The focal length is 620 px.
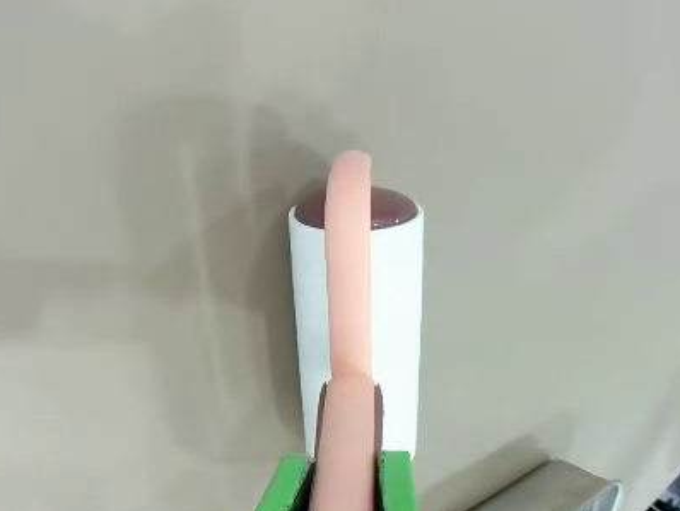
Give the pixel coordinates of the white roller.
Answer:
(397,323)

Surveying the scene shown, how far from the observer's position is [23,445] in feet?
0.56

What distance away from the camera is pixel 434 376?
30.1 centimetres

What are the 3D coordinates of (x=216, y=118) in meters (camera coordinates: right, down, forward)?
(-0.039, -0.043, 0.190)

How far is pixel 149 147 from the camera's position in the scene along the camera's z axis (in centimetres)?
17.9

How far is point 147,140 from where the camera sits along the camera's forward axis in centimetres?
17.8

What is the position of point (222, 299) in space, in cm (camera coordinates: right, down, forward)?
(-4.0, 1.5, 21.0)

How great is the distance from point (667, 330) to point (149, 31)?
52.9 cm

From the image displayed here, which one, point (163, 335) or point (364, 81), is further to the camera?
point (364, 81)

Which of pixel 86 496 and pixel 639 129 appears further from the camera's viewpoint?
pixel 639 129

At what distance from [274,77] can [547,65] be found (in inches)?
6.40

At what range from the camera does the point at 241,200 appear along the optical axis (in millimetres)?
205

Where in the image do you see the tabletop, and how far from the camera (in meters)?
(45, 163), 0.159 meters

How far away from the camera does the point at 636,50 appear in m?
0.35

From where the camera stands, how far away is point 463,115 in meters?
0.26

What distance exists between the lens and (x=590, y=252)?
14.80 inches

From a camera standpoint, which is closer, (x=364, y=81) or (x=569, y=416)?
(x=364, y=81)

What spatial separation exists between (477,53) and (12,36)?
0.619 feet

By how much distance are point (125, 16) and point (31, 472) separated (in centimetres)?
14.4
